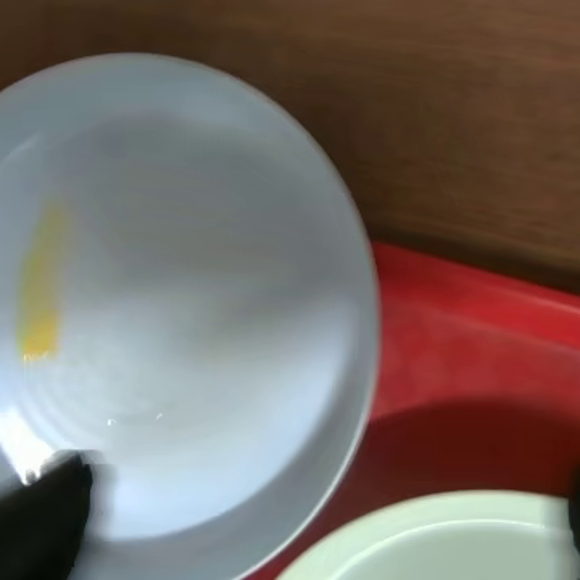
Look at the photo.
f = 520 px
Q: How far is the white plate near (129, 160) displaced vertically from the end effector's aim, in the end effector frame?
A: 3.3cm up
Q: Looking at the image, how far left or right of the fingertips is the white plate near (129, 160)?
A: 7.7cm to the left
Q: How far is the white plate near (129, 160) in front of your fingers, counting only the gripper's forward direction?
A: roughly 13.0cm
